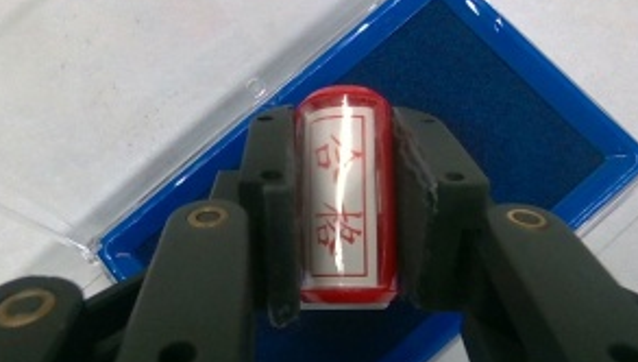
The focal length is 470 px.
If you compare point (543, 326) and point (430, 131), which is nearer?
point (543, 326)

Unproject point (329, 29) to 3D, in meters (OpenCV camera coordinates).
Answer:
(0.003, -0.050, 0.158)

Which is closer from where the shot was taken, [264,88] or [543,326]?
[543,326]

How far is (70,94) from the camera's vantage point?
160mm

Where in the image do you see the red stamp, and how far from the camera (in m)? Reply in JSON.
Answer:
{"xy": [345, 199], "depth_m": 0.102}

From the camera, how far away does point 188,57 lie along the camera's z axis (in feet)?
0.524

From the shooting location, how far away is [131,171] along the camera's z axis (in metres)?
0.154

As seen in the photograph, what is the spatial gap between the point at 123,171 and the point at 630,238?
0.516ft

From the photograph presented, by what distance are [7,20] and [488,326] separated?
0.185m

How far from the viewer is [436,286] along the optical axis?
8.9 centimetres

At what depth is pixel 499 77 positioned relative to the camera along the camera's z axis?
13.5 centimetres

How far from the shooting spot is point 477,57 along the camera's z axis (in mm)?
136

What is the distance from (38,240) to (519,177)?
0.489ft

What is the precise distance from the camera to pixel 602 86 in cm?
14.8

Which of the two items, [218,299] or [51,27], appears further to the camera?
[51,27]

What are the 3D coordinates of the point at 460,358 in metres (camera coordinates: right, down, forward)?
(0.041, 0.051, 0.136)

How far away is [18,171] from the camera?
157 mm

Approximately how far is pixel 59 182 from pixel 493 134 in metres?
0.137
